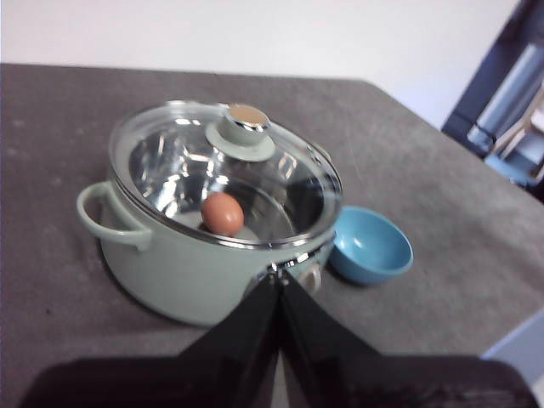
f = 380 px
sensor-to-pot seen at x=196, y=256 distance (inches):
12.4
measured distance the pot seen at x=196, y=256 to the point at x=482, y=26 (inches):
56.3
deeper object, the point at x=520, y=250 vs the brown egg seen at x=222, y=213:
point at x=520, y=250
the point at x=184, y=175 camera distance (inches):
18.0
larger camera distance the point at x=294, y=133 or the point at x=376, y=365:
point at x=294, y=133
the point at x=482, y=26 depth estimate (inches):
52.4
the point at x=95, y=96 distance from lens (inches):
26.3
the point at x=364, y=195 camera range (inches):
26.8
